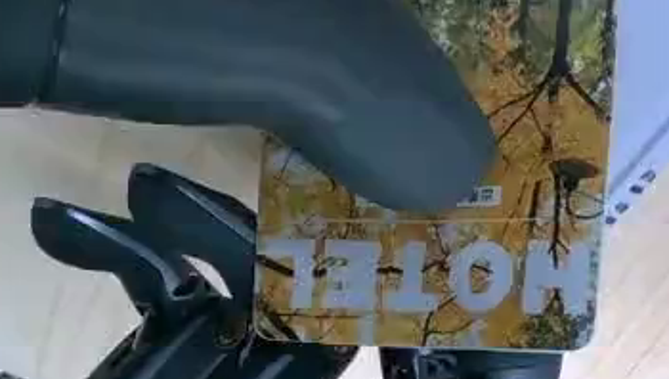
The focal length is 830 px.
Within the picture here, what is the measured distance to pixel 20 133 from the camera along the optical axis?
0.583ft

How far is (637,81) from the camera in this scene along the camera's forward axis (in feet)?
0.464

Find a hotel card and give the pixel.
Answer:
[425, 276]

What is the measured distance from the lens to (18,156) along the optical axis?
180 millimetres

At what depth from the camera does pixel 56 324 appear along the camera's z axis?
197 millimetres

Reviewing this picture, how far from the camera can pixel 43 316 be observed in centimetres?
19.6

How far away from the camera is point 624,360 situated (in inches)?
7.50

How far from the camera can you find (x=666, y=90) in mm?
141
